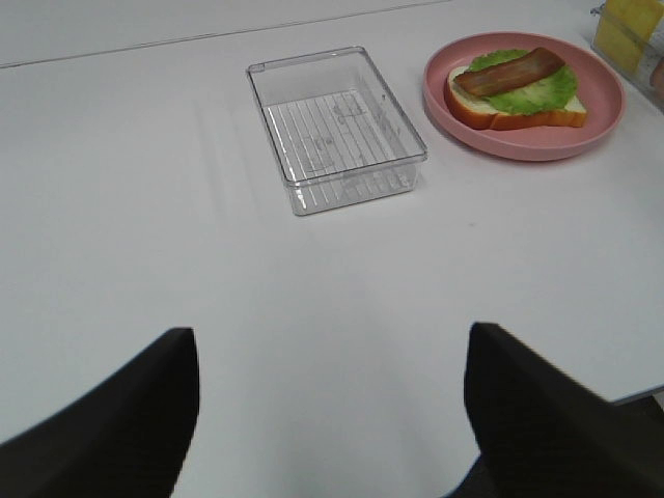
[request] distance camera the spot at pixel (485,454)
[reply] 10.9 cm
[request] Estimate the depth separation of the spot at pixel (425,216) relative to the spot at pixel (291,396).
[reply] 11.0 cm
[request] Give the 3D distance separating the spot at pixel (548,396) and the spot at pixel (291,396).
[reply] 29.9 cm
